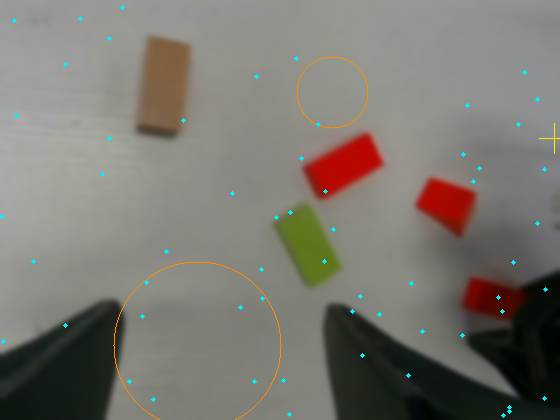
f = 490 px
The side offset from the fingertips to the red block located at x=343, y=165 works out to 7.2 centimeters right.
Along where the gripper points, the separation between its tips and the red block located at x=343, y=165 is 17.1 centimeters.
